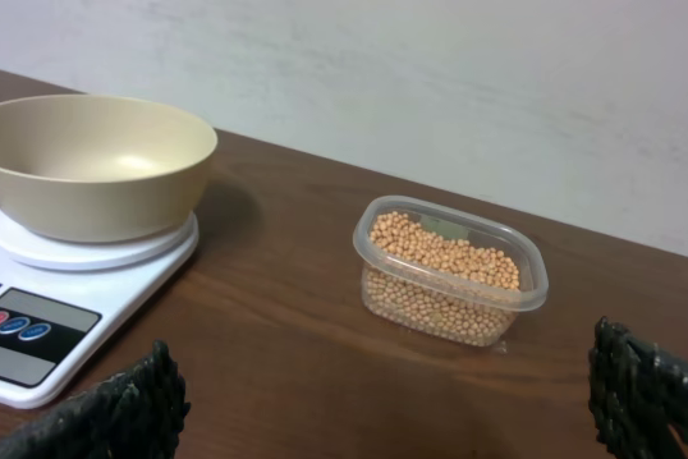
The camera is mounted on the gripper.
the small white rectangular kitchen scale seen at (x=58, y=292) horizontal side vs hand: left
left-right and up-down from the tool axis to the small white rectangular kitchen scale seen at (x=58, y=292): 21 cm to the left, then 8 cm down
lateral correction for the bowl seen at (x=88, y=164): left
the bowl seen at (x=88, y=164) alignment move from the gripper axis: 26 cm to the left, then 3 cm down
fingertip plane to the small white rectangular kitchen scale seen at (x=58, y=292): 16 cm
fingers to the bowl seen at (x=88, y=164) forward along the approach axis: 29 cm
